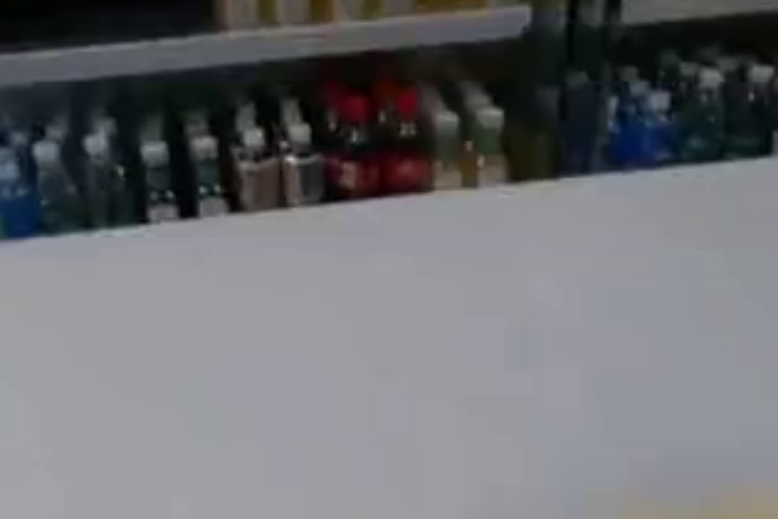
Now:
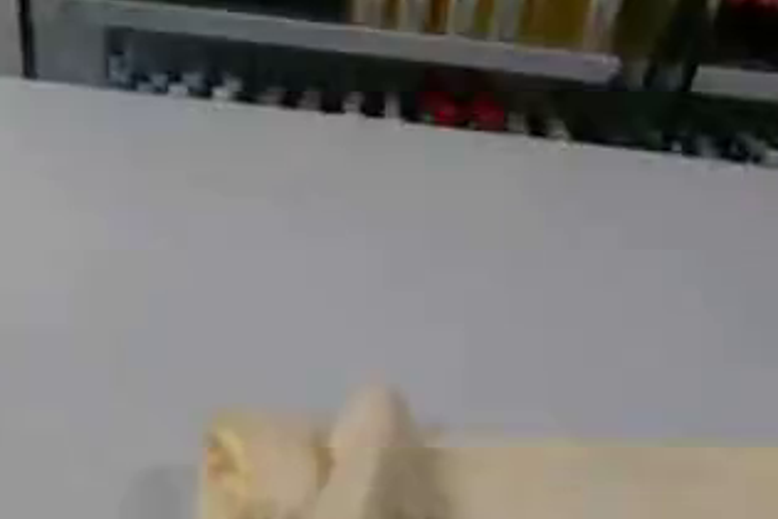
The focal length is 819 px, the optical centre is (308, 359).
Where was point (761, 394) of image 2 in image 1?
out of view
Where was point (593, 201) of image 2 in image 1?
[679, 280]
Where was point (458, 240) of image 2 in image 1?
[550, 431]
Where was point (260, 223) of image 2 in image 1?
[247, 489]
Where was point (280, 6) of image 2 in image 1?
[139, 28]
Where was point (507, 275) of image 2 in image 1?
[658, 492]
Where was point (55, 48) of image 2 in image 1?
out of view
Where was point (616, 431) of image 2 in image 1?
out of view
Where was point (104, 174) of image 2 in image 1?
out of view
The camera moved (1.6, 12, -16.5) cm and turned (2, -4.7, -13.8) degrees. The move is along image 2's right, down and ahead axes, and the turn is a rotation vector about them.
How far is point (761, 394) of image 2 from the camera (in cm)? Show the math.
Same point in image 1: out of view, so can't triangulate
Estimated depth ≈ 33.9 cm
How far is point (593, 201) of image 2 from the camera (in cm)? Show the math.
Same point in image 1: (679, 280)
Lens distortion: small
With the camera's turn undone = (679, 280) rotated by (-2, 4.7, 13.8) degrees = (767, 408)
Shift in y = 408 - 201 = 207 px
Pixels from centre = 408 - 359 = 49 px
Depth = (focal length * move down - pixels from centre * move ahead) / shift = (819 * 12 - 49 * (-16.5)) / 207 = (9828 - (-808.5)) / 207 = 10636.5 / 207 = 51.4 cm
